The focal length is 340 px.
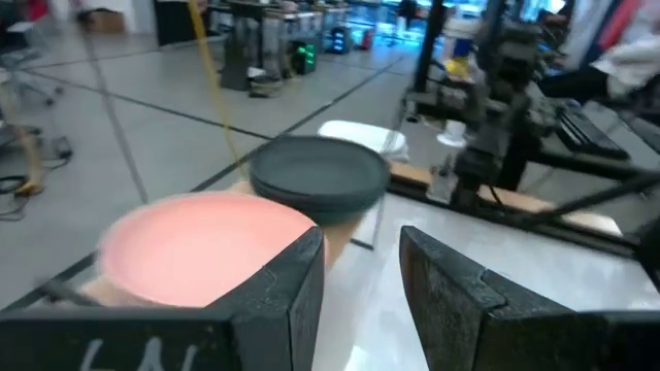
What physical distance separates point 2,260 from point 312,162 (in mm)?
1860

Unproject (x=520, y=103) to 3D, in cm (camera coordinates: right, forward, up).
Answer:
(27.5, 48.6, 12.5)

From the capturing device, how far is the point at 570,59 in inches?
158.47

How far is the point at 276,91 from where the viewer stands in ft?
13.043

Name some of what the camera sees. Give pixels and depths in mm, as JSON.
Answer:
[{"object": "salmon pink plate", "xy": [201, 247], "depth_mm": 368}, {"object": "dark plate", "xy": [320, 177], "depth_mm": 480}]

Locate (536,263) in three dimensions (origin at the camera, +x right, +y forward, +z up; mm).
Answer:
(390, 633, -142)

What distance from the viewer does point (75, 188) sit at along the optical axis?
205.0 cm

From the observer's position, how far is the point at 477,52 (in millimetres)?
1010

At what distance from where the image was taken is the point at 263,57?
4211 millimetres

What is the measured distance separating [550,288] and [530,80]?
0.357 m

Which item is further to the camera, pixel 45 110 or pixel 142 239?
pixel 45 110

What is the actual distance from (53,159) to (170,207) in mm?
2617

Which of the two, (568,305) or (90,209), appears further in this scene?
(90,209)

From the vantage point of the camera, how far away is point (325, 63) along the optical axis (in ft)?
16.939

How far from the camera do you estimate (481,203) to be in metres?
0.773

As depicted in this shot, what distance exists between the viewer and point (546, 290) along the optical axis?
57.5 cm

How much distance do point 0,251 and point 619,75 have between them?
4.323 m

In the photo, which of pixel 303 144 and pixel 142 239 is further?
pixel 303 144
